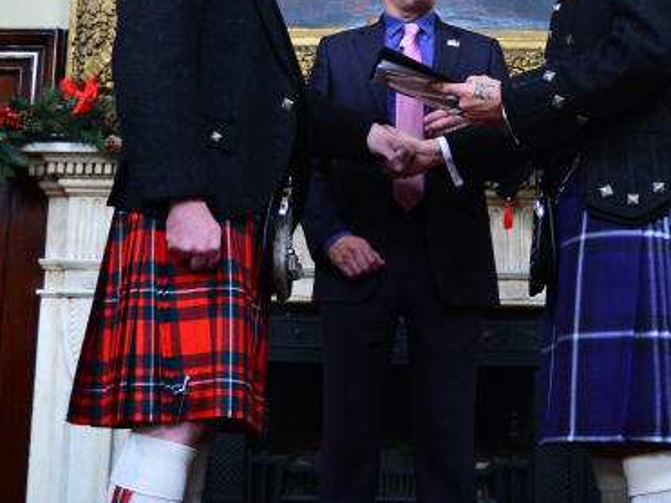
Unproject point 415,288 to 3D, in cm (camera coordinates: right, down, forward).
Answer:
(19, 9, 267)

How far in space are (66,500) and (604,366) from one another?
89.0 inches

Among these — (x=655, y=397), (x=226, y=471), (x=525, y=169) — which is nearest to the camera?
(x=655, y=397)

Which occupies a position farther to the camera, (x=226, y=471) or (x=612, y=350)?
(x=226, y=471)

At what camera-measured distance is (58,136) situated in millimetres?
3754

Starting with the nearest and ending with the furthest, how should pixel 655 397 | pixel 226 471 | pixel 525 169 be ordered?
pixel 655 397, pixel 525 169, pixel 226 471

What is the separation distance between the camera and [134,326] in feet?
6.51

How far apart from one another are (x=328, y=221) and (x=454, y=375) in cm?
48

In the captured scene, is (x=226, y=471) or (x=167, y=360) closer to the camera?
(x=167, y=360)

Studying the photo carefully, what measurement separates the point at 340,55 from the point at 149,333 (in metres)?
1.23

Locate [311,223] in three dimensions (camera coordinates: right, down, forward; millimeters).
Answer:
(-55, -70, 2763)

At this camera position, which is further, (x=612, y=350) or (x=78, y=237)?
(x=78, y=237)

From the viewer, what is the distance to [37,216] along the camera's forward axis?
13.2ft

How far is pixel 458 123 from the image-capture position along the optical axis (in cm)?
231

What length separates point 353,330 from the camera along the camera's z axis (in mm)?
2680

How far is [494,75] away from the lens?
2917 millimetres

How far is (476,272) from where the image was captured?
8.84 feet

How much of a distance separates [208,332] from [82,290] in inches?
74.7

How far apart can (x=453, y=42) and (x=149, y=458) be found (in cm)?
143

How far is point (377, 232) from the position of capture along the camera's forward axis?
272cm

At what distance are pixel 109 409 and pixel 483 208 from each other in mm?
1143

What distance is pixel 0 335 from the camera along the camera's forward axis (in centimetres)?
398

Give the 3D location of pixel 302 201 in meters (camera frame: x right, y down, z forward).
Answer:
(-0.07, -0.11, 2.42)
